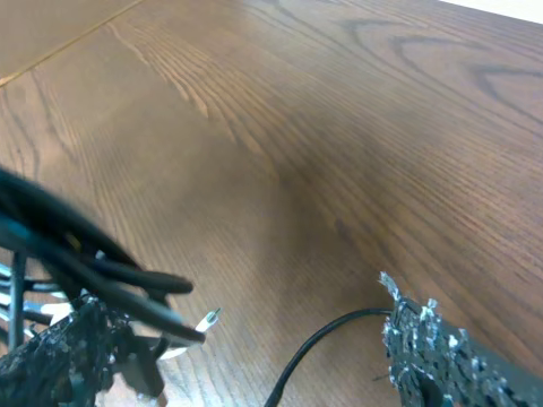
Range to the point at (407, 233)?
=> 32.5 centimeters
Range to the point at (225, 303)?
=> 32.4 centimeters
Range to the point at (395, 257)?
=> 31.5 centimeters
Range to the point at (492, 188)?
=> 33.2 centimeters
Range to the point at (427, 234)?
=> 32.0 centimeters
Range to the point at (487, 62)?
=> 42.4 centimeters
